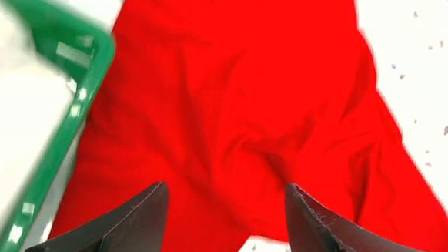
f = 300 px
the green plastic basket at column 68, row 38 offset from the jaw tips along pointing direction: 5.4 inches
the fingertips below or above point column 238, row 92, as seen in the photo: Below
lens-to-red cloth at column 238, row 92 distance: 13.1 inches
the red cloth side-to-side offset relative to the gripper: Right 0.2 inches
